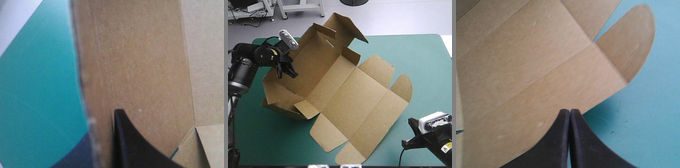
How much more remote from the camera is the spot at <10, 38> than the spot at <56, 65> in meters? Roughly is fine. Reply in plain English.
The distance from the camera to the spot at <10, 38> exceeds that to the spot at <56, 65> by 0.07 metres.
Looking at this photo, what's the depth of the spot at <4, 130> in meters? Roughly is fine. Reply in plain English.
In this image, the depth of the spot at <4, 130> is roughly 0.49 metres.
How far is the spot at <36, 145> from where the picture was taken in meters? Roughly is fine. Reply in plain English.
The camera sees the spot at <36, 145> at a depth of 0.45 metres.
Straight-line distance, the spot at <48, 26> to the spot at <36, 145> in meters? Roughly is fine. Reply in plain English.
Going straight from the spot at <48, 26> to the spot at <36, 145> covers 0.30 metres.
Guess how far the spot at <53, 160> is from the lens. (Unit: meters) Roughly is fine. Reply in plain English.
The camera is separated from the spot at <53, 160> by 0.43 metres.
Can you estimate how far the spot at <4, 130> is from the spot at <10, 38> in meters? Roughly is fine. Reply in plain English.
distance from the spot at <10, 38> to the spot at <4, 130> is roughly 0.25 metres
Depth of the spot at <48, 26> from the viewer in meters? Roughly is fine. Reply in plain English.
From the look of it, the spot at <48, 26> is 0.47 metres from the camera.
